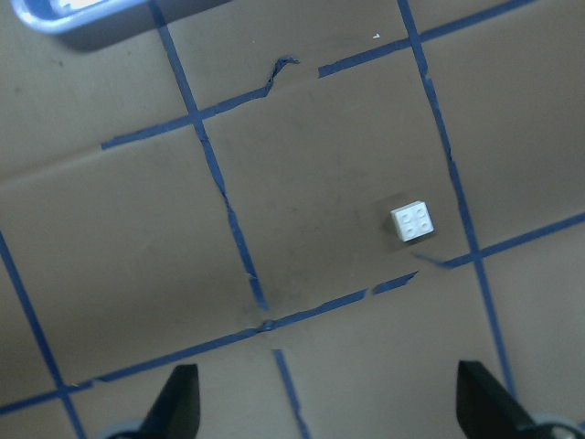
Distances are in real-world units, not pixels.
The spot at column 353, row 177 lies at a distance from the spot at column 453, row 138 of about 4.5 inches.
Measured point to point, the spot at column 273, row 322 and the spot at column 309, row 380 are 3.1 inches apart.
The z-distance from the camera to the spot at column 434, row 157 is 17.6 inches.
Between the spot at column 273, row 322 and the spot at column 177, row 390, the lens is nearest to the spot at column 177, row 390.
